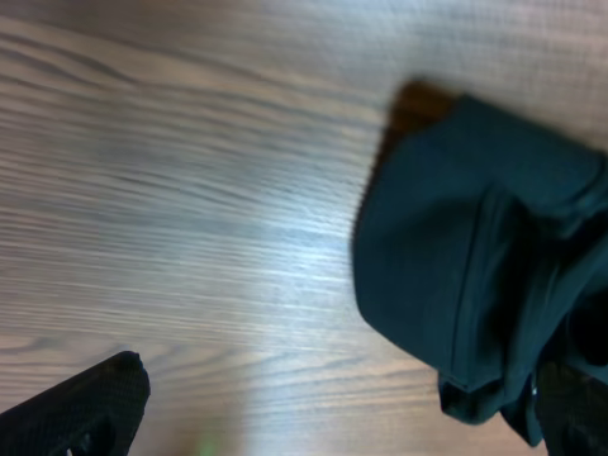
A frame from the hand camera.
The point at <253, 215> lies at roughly 0.195 m from the camera.
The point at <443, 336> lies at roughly 0.194 m from the camera.
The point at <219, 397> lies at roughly 0.274 m from the camera.
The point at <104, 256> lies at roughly 0.205 m from the camera.
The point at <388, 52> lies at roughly 0.155 m from the camera.
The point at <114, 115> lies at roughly 0.167 m from the camera.
